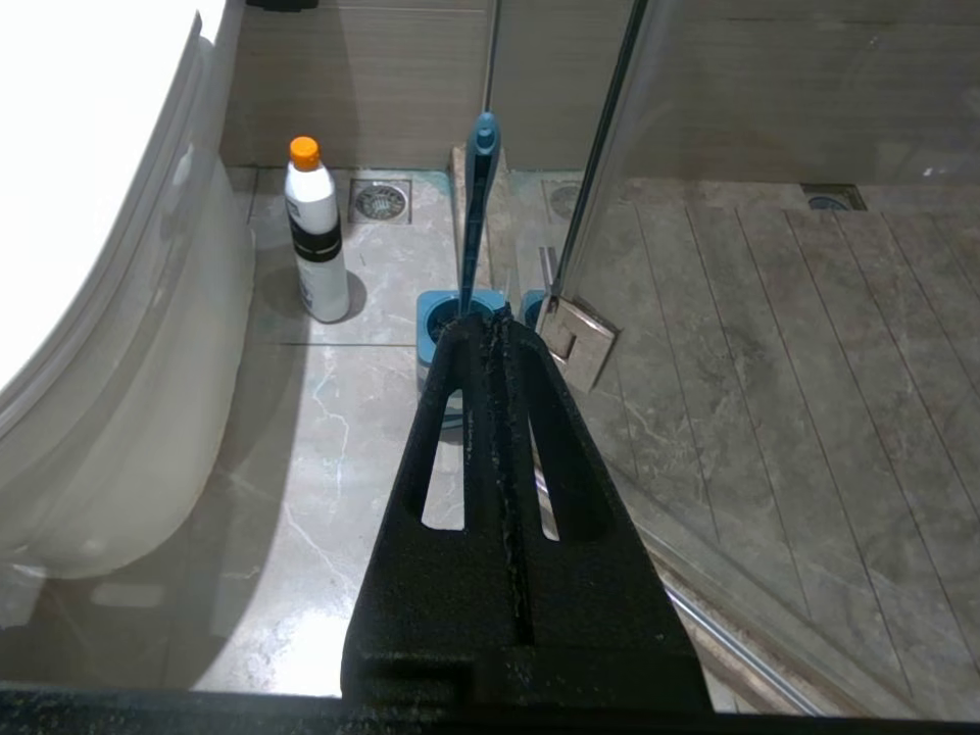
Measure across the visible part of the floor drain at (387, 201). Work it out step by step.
True size ≈ 9.0 cm
Endpoints: (352, 201), (407, 201)
Apparent size = 407 − 352 = 55 px
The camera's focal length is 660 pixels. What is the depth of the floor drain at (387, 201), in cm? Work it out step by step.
Depth = focal length × true size ÷ apparent size = 660 × 9.0 ÷ 55 = 108.0 cm
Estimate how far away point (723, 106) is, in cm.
35.7
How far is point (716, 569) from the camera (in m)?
0.69
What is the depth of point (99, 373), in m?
0.45
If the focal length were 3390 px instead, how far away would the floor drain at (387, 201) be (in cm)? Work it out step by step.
Depth = focal length × true size ÷ apparent size = 3390 × 9.0 ÷ 55 = 554.7 cm
